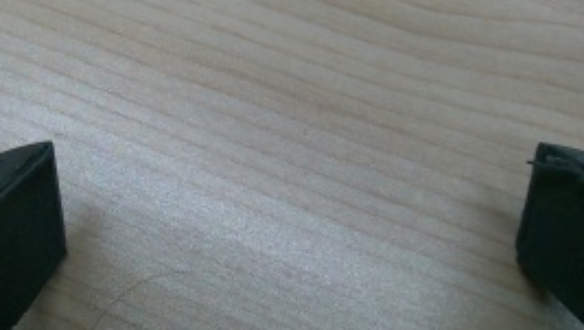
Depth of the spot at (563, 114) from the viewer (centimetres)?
11.6 centimetres

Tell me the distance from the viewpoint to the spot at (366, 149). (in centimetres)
10.8 centimetres

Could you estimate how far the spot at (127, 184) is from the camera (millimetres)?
100 millimetres

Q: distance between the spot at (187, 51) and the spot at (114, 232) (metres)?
0.047 metres

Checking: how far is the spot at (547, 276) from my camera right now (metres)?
0.083 metres

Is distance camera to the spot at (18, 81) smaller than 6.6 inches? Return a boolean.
true

